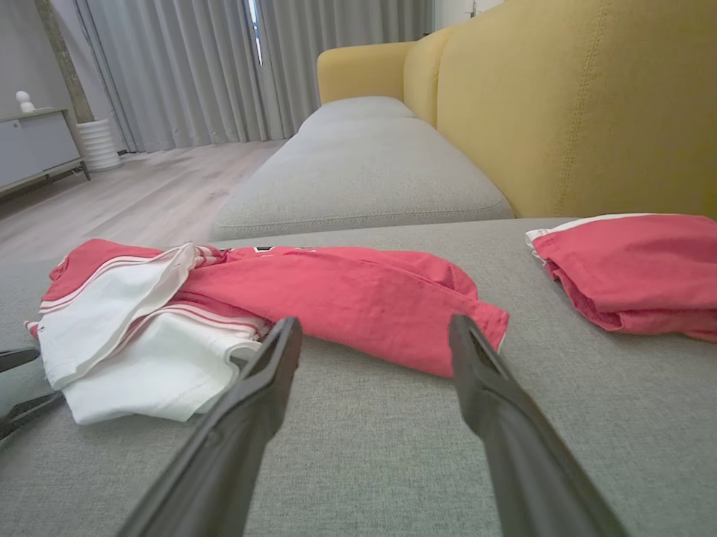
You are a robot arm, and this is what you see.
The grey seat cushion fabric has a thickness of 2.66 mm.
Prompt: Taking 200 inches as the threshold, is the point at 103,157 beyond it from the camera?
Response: no

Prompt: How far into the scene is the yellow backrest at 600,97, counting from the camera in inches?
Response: 19.2 inches

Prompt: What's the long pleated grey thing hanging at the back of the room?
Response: It's a curtain.

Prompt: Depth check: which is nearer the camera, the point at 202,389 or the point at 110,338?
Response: the point at 202,389

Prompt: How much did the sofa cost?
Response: Can't tell from the photo.

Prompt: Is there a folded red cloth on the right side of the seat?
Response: Yes, a folded red cloth is lying there.

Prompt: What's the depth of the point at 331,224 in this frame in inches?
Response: 24.2 inches

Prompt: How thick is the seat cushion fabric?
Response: 2.66 mm

